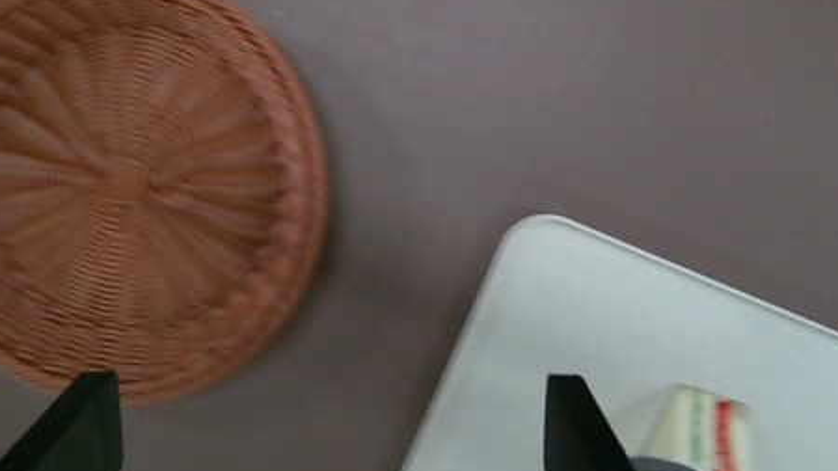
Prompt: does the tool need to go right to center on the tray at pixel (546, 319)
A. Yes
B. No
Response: A

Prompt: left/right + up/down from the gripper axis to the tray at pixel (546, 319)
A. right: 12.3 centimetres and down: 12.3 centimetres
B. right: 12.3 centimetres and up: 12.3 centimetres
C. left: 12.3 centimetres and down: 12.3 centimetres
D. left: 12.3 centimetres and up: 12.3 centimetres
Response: A

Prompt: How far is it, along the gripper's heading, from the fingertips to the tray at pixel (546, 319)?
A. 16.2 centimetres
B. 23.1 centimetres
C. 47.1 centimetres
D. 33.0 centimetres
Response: D

